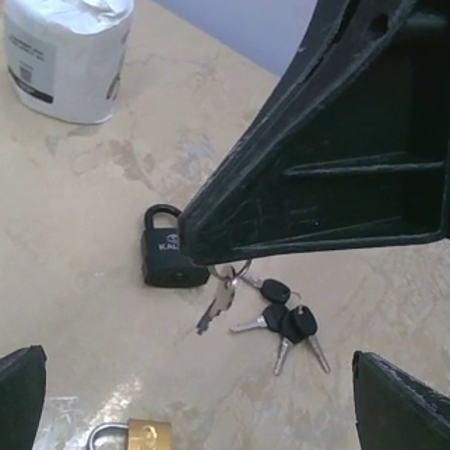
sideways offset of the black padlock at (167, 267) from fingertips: left: 40 mm
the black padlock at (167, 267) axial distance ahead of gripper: 228 mm
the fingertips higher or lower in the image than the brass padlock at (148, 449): higher
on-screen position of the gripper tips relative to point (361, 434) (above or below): above
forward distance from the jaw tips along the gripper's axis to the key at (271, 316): 217 mm
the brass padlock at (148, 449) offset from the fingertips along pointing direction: 82 mm
